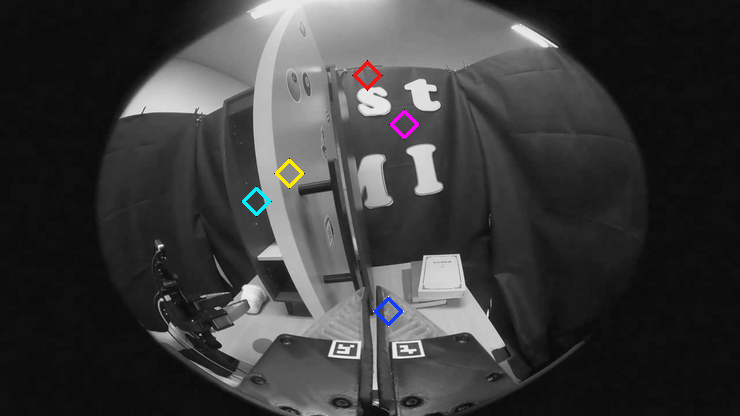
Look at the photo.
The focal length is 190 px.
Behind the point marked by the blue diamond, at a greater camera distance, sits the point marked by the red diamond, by 744mm.
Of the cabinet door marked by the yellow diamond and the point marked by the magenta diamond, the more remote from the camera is the point marked by the magenta diamond.
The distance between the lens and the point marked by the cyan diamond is 512mm.
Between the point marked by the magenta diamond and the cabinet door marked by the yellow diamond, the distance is 962mm.
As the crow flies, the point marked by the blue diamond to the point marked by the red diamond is 1260mm.
